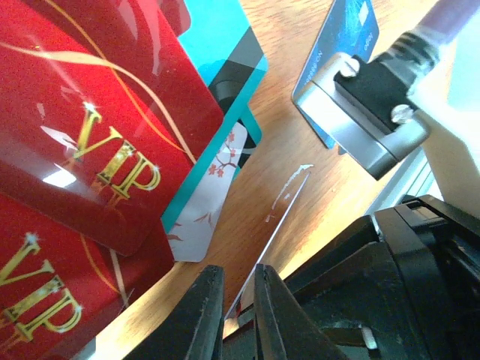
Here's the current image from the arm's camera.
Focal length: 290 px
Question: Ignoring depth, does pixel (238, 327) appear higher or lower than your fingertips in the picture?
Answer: Lower

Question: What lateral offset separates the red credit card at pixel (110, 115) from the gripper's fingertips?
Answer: Left by 31 millimetres

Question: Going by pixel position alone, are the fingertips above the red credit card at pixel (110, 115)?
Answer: No

